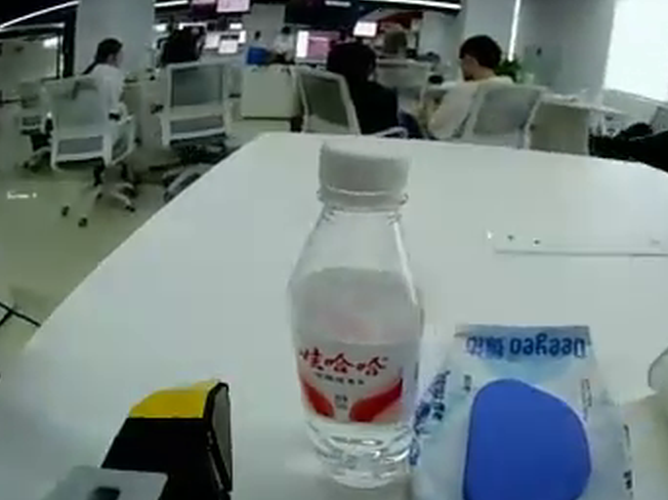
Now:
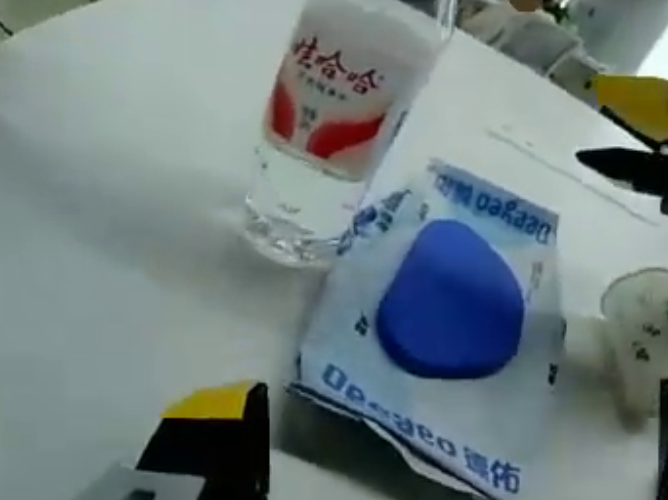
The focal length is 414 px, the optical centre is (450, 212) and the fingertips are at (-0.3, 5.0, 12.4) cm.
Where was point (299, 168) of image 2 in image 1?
[352, 431]
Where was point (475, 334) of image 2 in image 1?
[550, 472]
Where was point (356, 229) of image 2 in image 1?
[417, 429]
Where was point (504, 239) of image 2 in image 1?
[546, 371]
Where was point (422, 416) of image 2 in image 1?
out of view
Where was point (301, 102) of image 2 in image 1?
[331, 393]
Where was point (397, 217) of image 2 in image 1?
[447, 402]
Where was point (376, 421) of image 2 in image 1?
out of view
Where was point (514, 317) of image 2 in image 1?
[578, 441]
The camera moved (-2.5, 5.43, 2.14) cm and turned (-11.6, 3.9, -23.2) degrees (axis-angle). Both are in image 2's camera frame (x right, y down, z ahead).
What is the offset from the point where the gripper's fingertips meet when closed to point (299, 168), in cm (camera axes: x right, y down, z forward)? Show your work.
Same point in image 1: (352, 431)
Lens distortion: too large to triangulate
Estimated depth ~ 15.1 cm
Right of the camera ~ -5.8 cm
Down from the camera ~ -1.7 cm
From the fingertips = (right, down, depth) - fingertips = (-5.8, -1.7, 15.1) - (-0.3, 5.0, 12.4) = (-5.5, -6.7, 2.7) cm
Is that point where the fingertips would close? no
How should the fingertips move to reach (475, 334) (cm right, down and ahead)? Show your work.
Same point in image 1: (550, 472)
Lens distortion: too large to triangulate
Estimated depth ~ 19.6 cm
Right of the camera ~ 1.2 cm
Down from the camera ~ 6.0 cm
From the fingertips = (right, down, depth) - fingertips = (1.2, 6.0, 19.6) - (-0.3, 5.0, 12.4) = (1.5, 1.0, 7.2) cm
Is that point where the fingertips would close? no
